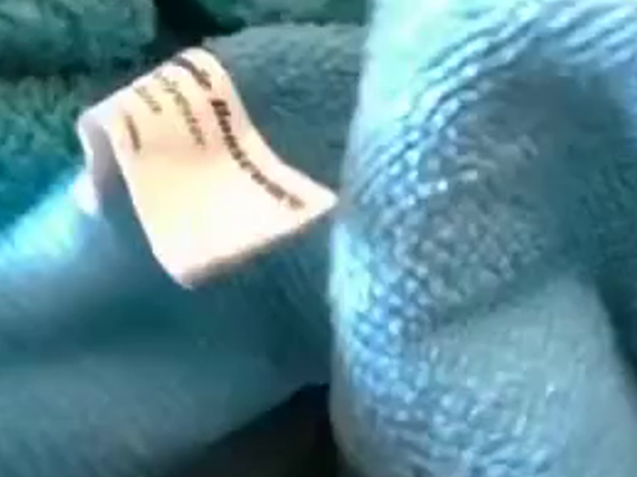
1. Depth estimate for the point at (557, 352), please.
[a] 0.06 metres
[b] 0.08 metres
[b]
2. What's the distance to the point at (473, 382) from the camera position?
[a] 0.08 metres
[b] 0.15 metres
[c] 0.28 metres
[a]
3. Find the depth of the point at (266, 426).
[a] 0.32 metres
[b] 0.17 metres
[c] 0.09 metres
[c]
4. How far apart are the point at (557, 352) and the point at (480, 175) in real space, point to point?
[a] 0.02 metres
[b] 0.04 metres
[a]
